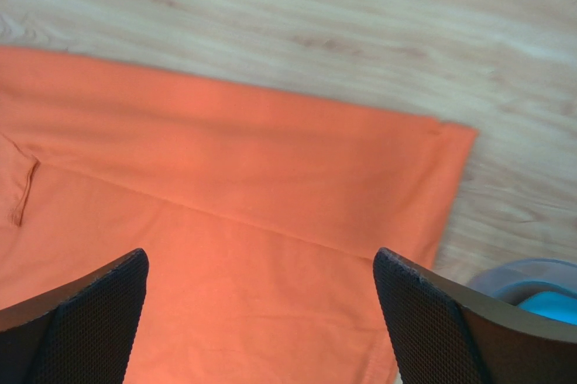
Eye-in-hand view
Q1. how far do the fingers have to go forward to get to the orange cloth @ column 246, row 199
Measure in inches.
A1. 5.1 in

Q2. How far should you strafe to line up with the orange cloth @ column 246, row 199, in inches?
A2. left: 0.6 in

